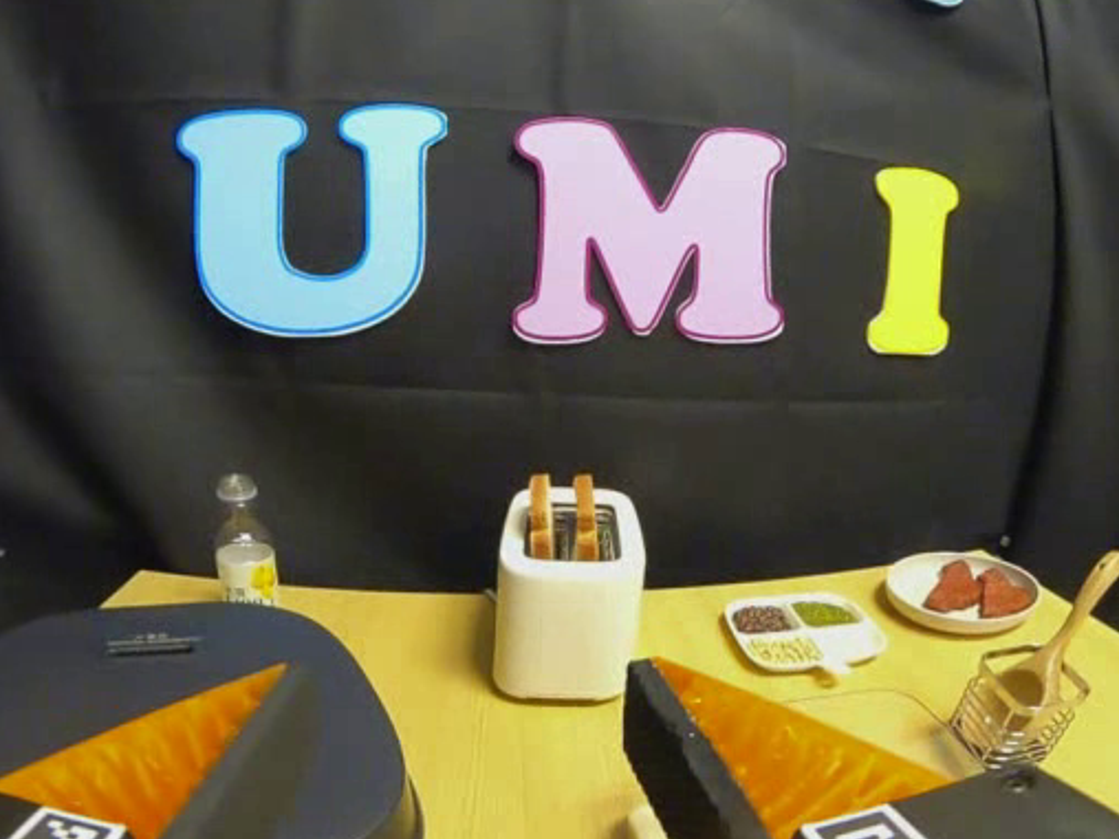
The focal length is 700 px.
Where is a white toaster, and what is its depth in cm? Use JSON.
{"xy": [569, 593], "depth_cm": 53.5}
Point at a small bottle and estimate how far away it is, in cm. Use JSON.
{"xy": [245, 556], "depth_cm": 67.7}
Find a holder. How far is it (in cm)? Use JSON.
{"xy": [1012, 710], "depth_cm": 33.6}
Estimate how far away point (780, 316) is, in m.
0.833
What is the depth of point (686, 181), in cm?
81.8
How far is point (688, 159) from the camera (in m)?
0.816
